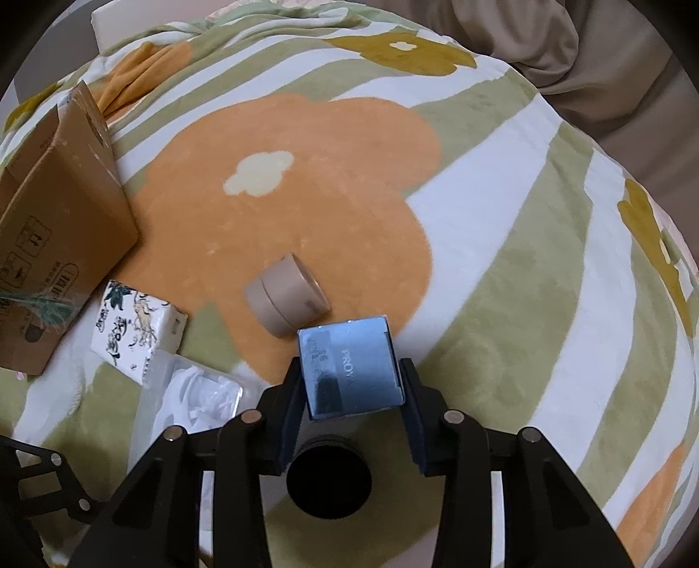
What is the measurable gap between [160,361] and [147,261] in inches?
3.05

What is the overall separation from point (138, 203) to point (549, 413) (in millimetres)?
319

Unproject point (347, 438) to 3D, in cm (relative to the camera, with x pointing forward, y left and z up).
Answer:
(11.7, 0.1, -6.8)

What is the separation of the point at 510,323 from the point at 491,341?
0.057 ft

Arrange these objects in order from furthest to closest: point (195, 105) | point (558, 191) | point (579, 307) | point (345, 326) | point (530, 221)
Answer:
point (195, 105), point (558, 191), point (530, 221), point (579, 307), point (345, 326)

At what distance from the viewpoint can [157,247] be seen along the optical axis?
14.6 centimetres

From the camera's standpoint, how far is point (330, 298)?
0.138m

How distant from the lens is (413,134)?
194mm

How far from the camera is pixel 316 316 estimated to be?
123 millimetres

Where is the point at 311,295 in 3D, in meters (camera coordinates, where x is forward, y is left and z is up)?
(0.116, 0.016, 0.001)

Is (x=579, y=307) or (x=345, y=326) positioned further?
(x=579, y=307)

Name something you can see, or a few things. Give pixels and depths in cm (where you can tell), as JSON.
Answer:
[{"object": "cardboard box", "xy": [57, 244]}, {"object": "small blue box", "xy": [351, 367], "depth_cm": 9.9}, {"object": "black jar", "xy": [328, 476], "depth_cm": 9.0}, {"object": "tissue pack", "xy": [135, 328], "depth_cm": 10.8}, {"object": "beige jar", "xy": [284, 301], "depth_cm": 11.5}]

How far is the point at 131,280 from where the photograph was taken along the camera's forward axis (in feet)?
0.455

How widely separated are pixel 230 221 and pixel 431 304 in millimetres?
127

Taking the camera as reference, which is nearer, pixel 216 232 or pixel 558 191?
pixel 216 232

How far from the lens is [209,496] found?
94 mm

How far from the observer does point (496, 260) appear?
0.480 feet

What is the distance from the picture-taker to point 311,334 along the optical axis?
104mm
